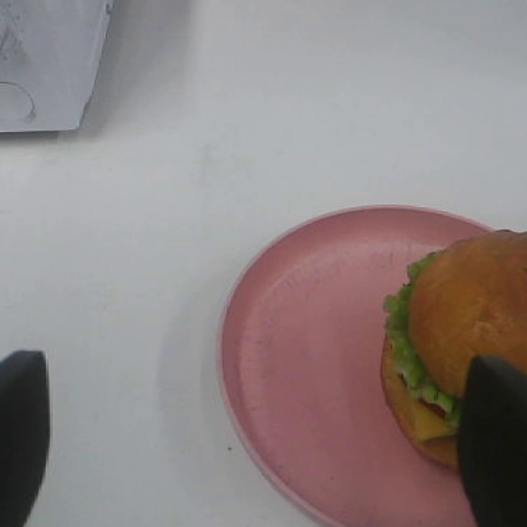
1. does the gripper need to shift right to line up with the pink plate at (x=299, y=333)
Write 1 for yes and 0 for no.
1
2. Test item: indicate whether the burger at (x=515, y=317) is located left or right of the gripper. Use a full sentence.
From the hand's current position, the burger at (x=515, y=317) is to the right.
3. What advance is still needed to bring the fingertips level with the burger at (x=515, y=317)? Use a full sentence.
Projected onto the approach axis, the distance from the fingertips to the burger at (x=515, y=317) comes to 154 millimeters.
